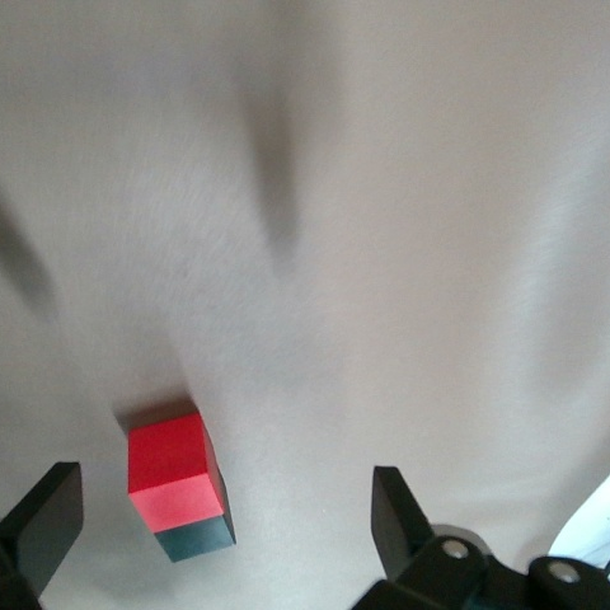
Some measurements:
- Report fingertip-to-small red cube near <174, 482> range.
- 4.2 cm, roughly.
